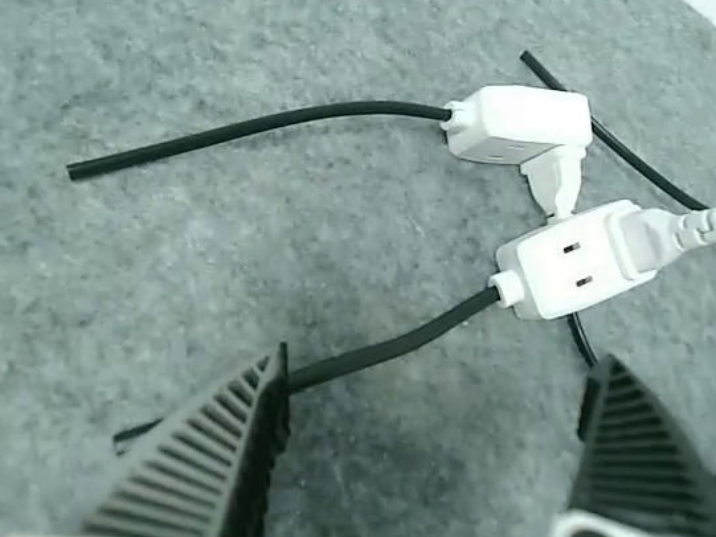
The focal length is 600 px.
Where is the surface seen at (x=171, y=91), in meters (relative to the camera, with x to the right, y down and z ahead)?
(-0.057, -0.054, 0.183)

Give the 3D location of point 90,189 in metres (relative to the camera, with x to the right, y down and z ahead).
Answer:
(-0.072, -0.021, 0.160)

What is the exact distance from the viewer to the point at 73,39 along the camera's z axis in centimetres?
17.4

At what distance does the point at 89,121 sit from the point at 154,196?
0.03 m

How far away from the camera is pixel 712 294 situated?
0.889ft

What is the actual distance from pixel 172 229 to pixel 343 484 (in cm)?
8.4

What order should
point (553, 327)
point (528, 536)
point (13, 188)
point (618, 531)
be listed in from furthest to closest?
point (553, 327) → point (528, 536) → point (13, 188) → point (618, 531)

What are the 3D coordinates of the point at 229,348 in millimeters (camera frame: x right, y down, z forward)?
(-35, 22, 161)

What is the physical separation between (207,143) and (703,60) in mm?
321

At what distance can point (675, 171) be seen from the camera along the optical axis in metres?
0.30

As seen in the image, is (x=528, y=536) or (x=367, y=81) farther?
(x=367, y=81)

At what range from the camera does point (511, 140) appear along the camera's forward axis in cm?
21.3

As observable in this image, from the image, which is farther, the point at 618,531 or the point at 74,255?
the point at 74,255

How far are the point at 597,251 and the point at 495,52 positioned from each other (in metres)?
0.12

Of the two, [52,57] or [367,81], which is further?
[367,81]

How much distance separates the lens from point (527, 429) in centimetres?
19.6

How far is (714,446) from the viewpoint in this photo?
234 mm

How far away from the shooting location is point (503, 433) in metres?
0.19

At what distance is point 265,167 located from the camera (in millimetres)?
188

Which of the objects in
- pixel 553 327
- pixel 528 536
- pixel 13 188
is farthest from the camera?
pixel 553 327

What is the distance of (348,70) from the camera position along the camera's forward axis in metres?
0.22

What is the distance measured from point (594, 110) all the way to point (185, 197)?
0.677 feet

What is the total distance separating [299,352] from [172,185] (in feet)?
0.20
